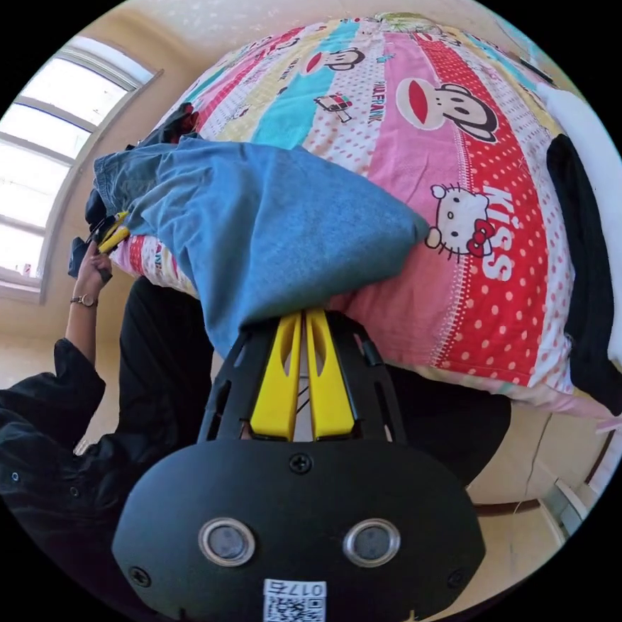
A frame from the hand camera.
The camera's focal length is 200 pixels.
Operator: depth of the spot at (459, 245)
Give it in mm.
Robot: ~135mm
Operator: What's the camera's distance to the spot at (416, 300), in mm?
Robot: ~146mm
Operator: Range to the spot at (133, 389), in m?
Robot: ~0.248m
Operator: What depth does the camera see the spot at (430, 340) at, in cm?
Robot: ~14.6cm
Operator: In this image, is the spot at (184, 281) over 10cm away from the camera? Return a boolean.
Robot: True
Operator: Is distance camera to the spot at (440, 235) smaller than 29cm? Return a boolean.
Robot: True
